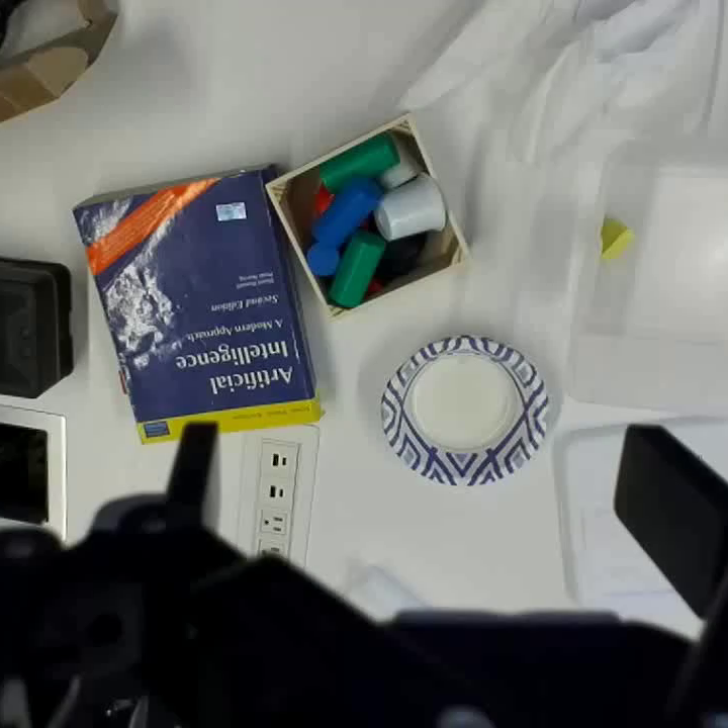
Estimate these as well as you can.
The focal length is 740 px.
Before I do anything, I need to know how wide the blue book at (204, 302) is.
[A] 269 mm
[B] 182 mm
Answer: B
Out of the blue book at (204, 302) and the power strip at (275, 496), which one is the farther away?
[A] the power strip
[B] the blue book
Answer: A
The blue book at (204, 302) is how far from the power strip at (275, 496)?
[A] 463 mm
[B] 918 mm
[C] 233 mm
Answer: C
